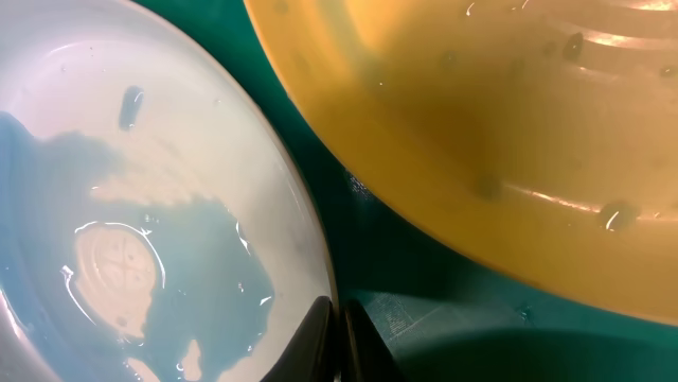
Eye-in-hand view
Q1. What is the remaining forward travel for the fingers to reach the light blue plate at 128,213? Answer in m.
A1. Approx. 0.03 m.

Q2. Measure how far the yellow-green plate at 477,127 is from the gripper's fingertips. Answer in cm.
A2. Approx. 6 cm.

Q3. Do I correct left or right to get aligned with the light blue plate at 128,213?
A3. Left.

